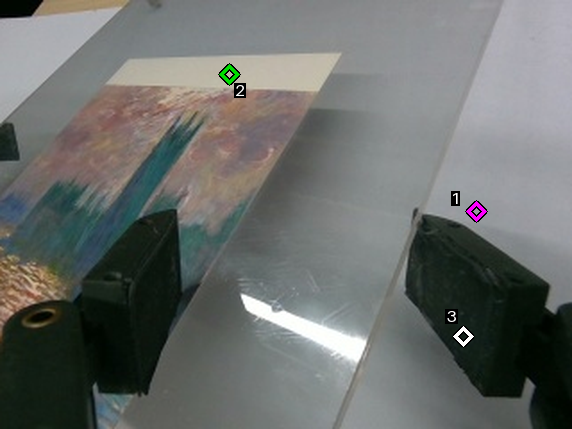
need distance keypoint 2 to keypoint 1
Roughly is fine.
approximately 110 mm
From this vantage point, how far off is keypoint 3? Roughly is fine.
approximately 76 mm
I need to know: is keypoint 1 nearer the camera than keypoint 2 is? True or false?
true
